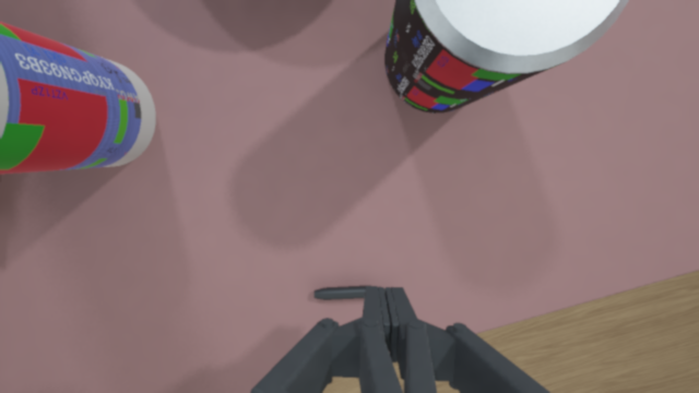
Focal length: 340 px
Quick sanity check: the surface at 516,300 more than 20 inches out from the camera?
No.
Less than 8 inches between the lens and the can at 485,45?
Yes.
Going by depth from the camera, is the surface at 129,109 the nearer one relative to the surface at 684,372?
Yes.
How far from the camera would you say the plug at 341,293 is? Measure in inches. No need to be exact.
9
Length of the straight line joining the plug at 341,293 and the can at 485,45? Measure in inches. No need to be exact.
7
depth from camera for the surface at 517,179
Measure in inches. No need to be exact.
9
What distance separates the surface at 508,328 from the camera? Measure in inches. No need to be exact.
47
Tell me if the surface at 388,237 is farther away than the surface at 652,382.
No.
